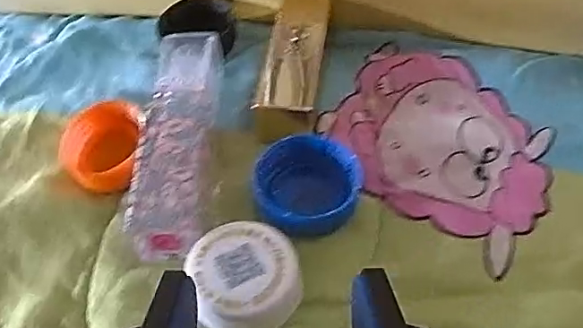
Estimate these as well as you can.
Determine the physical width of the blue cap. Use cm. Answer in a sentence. Measured across, the blue cap comes to 3.1 centimetres.
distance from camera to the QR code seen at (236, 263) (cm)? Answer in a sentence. From the viewpoint of this photo, the QR code seen at (236, 263) is 13.9 centimetres away.
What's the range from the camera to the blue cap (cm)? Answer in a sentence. The z-distance from the camera to the blue cap is 16.5 centimetres.
